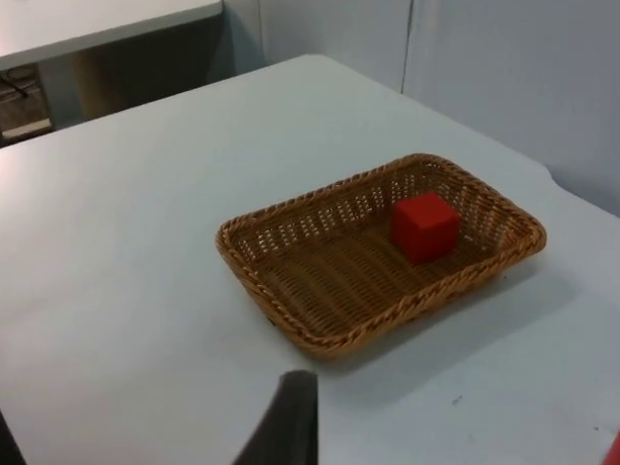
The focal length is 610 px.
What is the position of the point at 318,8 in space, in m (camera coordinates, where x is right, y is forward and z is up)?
(0.014, 1.067, 0.383)

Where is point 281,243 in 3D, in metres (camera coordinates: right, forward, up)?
(-0.030, 0.640, -0.011)

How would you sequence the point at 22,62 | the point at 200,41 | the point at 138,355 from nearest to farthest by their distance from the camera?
1. the point at 138,355
2. the point at 22,62
3. the point at 200,41

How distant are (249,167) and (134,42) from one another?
788 mm

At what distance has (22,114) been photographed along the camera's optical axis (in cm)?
249.9

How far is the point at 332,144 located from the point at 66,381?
0.477 metres

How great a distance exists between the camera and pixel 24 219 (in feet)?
2.343

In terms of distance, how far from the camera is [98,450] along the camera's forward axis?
19.17 inches

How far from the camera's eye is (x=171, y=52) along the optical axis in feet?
4.722

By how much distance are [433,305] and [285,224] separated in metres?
0.170

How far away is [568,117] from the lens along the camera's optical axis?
30.40 inches

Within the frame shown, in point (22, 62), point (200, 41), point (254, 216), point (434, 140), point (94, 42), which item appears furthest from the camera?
point (200, 41)

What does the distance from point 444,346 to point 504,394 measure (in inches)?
2.70

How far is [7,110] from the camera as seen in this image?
2518 mm

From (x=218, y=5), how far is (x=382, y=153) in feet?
2.097

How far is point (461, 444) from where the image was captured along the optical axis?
1.631 ft

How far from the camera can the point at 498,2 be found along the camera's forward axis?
78.5 cm

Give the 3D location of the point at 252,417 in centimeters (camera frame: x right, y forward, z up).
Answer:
(-4.8, 51.2, -15.5)

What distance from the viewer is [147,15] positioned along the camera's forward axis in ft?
3.951

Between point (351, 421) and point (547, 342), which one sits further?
point (547, 342)

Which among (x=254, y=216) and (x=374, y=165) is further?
(x=374, y=165)

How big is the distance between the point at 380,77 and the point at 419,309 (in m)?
0.565

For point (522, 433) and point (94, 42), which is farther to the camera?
point (94, 42)
